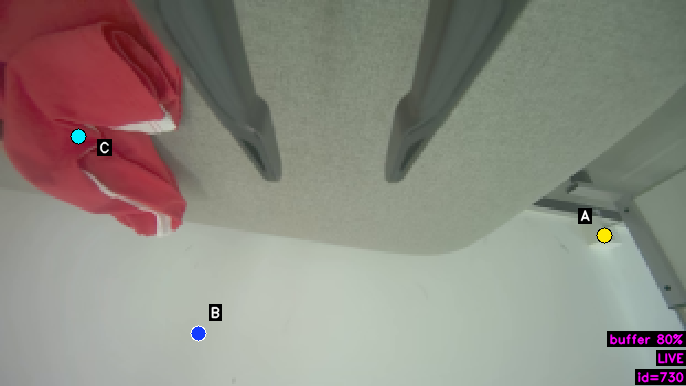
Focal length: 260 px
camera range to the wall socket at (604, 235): 77.6 cm.
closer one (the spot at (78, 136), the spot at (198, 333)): The spot at (78, 136).
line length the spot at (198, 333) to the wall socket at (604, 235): 116.5 cm.
